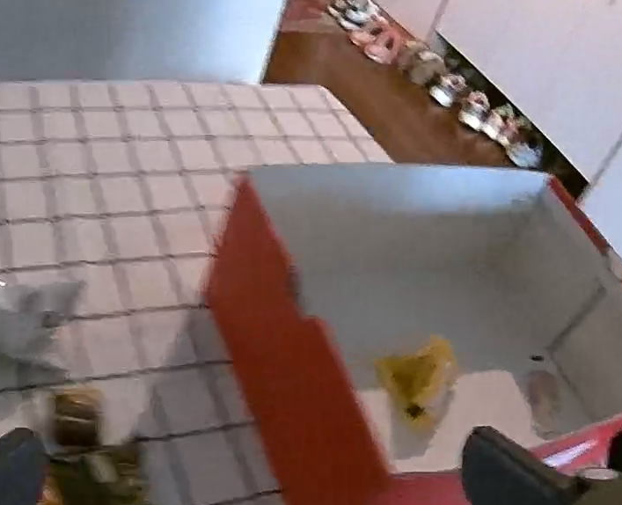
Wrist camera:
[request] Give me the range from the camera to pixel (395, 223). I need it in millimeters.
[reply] 503 millimeters.
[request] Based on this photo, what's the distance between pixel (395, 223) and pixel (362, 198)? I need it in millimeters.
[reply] 47 millimeters.
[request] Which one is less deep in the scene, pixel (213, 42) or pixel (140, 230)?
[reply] Pixel (140, 230).
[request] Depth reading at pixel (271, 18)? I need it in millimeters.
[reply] 1413 millimeters.
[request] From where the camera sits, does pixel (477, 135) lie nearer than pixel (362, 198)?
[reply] Nope.
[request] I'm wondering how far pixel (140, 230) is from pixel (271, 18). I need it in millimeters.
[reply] 1053 millimeters.
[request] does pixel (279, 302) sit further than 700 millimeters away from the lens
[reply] Nope.
